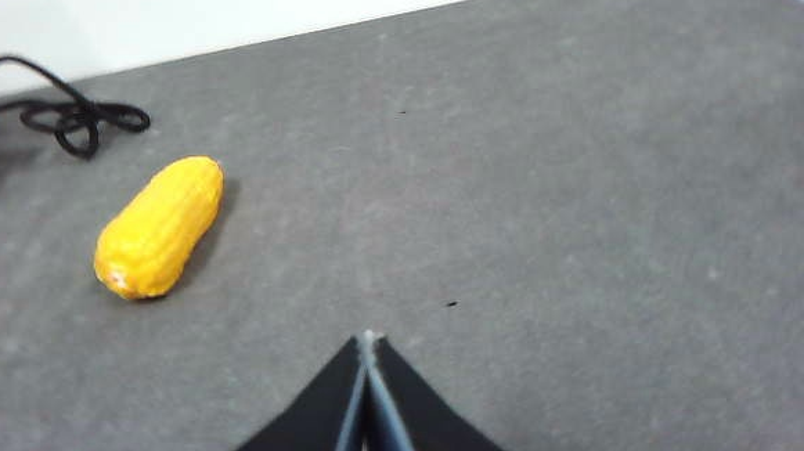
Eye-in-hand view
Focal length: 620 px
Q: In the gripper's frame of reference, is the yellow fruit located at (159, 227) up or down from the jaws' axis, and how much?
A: 2.2 inches down
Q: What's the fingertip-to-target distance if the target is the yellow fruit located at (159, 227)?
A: 10.0 inches
